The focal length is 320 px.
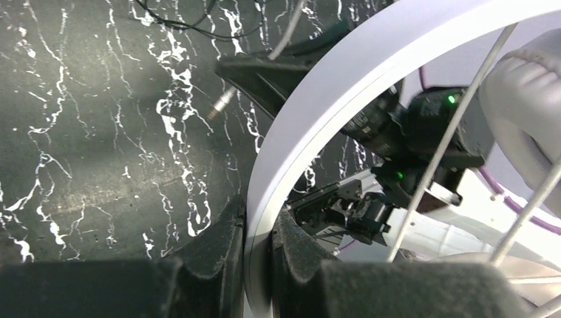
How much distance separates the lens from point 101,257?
15.32 inches

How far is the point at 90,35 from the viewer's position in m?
0.36

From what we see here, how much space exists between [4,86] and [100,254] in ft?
0.71

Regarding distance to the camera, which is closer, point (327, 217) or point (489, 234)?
point (489, 234)

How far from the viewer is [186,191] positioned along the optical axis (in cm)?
45.7

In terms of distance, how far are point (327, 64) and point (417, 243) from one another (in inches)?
18.96

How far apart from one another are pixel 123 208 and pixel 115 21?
23.1 cm

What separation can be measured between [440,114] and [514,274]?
270 millimetres

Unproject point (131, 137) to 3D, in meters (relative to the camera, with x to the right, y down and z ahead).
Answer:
(-0.190, -0.028, 0.398)

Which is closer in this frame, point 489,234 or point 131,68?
point 489,234

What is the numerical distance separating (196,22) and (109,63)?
0.13 metres

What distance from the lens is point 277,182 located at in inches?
3.67

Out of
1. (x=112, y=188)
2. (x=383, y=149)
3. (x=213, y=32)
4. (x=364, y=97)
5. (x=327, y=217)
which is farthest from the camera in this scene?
(x=327, y=217)

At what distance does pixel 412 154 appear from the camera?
13.26 inches

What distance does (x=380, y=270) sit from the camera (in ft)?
0.11

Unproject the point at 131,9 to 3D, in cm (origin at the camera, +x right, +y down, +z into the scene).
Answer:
(-18.2, -18.4, 38.2)

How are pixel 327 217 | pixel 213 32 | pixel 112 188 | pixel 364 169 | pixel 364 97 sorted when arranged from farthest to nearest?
pixel 364 169 → pixel 327 217 → pixel 213 32 → pixel 112 188 → pixel 364 97

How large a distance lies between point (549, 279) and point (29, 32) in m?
0.62

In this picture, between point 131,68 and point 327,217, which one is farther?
point 327,217

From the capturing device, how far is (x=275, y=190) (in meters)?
0.09

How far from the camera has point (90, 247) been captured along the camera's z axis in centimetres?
37.9

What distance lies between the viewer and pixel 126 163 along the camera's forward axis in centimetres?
39.7

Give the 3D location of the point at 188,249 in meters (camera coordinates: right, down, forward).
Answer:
(-0.024, 0.024, 0.083)
